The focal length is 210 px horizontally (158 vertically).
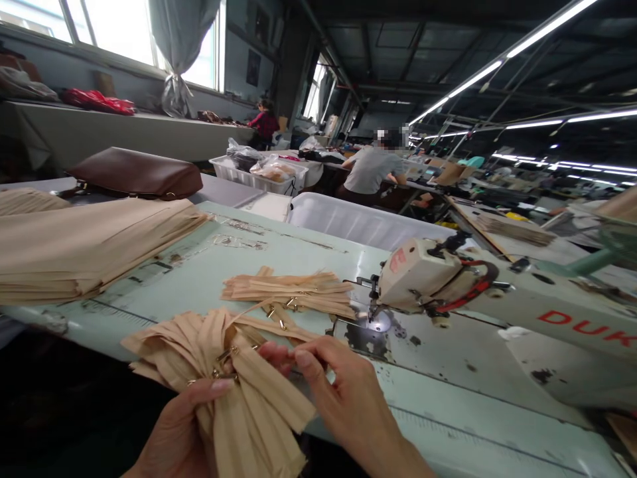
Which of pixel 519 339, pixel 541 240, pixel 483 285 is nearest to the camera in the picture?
pixel 483 285

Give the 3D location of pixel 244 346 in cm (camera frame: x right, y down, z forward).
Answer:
(-8.0, 15.4, 21.5)

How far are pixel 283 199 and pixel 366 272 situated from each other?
58.4cm

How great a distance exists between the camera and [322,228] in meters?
1.298

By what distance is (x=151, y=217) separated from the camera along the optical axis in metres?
0.418

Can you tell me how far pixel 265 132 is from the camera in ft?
12.092

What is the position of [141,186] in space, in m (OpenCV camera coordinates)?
(-0.537, -0.213, 0.564)

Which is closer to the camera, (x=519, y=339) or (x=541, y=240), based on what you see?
(x=519, y=339)

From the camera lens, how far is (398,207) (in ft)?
8.305

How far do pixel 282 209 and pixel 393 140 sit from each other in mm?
1430

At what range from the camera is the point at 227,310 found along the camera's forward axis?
30.3cm

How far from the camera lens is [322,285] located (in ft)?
1.420

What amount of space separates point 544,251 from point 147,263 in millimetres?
1867

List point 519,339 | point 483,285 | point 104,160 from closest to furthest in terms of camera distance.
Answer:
point 483,285, point 519,339, point 104,160

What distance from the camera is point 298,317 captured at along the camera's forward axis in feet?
1.135

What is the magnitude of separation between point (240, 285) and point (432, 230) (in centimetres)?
126.8

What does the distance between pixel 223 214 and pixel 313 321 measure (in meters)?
0.471

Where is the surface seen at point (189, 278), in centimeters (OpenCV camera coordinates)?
(-23.9, 9.8, 35.6)

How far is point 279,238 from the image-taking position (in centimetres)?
55.5

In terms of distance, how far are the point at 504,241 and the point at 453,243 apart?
1.275 meters

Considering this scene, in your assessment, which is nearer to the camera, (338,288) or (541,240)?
(338,288)

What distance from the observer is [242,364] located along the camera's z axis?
0.202 metres
